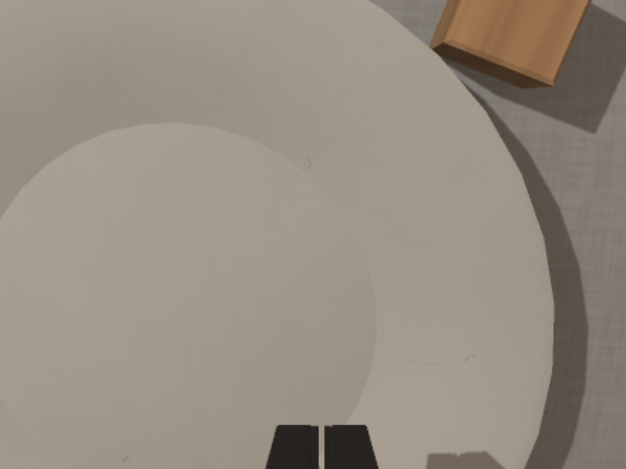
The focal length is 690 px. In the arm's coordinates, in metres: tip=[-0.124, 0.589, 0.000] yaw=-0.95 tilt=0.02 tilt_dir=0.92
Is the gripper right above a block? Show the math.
Block: pixel (515, 9)
Where the gripper would land: (322, 343)
Error right in the image ≈ 0.040 m
Error up in the image ≈ 0.081 m
Image right, in the arm's axes = (cos(yaw), sin(yaw)) = (cos(-0.95), sin(-0.95)) = (0.582, -0.813)
Image up, in the arm's axes = (-sin(yaw), cos(yaw)) = (0.813, 0.582)
Move = error right × image right + error up × image up = 0.040 × (0.582, -0.813) + 0.081 × (0.813, 0.582) = (0.089, 0.015) m
Target = tip + move = (-0.124, 0.589) + (0.089, 0.015) = (-0.035, 0.604) m
Length of the move = √(0.089² + 0.015²) = 0.090 m
Lined up (within 0.02 m)? 0.090 ≥ 0.02, so no
